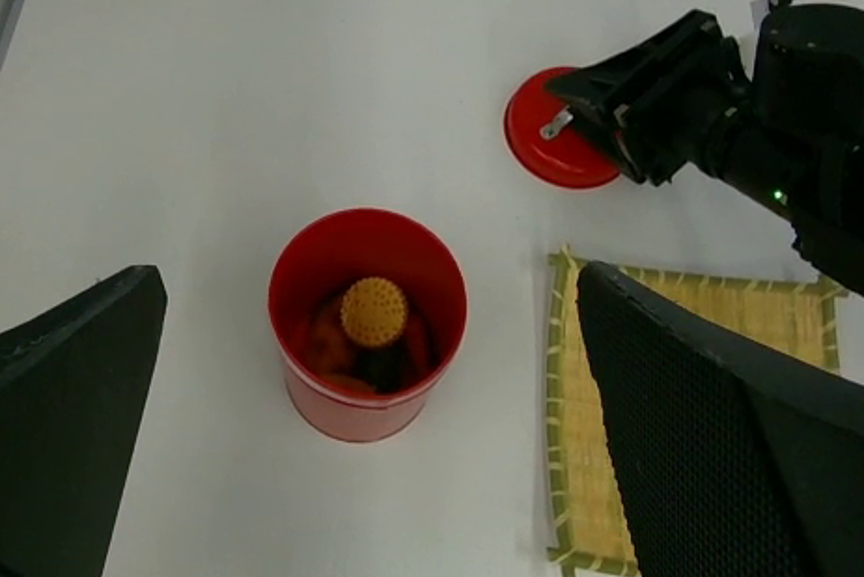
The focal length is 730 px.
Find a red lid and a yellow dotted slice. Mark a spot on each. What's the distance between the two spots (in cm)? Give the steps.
Red lid: pixel (564, 159), depth ≈ 57.2 cm
Yellow dotted slice: pixel (374, 303), depth ≈ 48.6 cm
Gap across the image ≈ 18.1 cm
Depth gap = 57.2 − 48.6 = 8.6 cm
Total distance = √(gap across the image² + depth gap²) = √(18.1² + 8.6²) = 20.0 cm
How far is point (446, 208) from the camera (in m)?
0.578
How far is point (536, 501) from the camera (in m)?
0.481
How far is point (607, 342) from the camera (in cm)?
13.1
